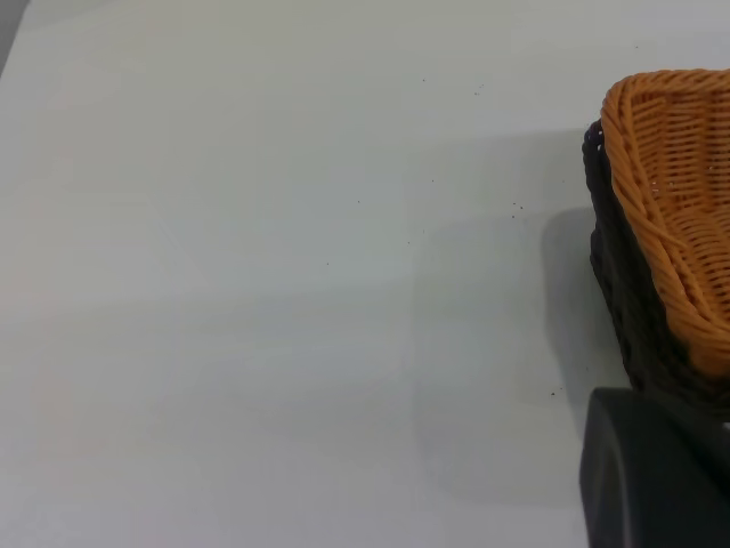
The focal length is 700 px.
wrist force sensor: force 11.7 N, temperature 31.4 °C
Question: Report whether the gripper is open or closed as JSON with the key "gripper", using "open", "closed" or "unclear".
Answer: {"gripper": "unclear"}

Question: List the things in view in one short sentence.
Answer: A woven basket in brown and black, a pale flat surface and a dark object at the lower right are in view.

Question: Is it the case that the surface at (509, 150) lies farther from the camera than the brown basket @ (684, 194)? Format: JSON
Answer: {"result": true}

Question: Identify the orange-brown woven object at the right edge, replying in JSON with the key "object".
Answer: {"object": "basket"}

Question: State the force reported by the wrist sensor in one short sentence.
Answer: The wrist sensor reports a force of 11.7 N.

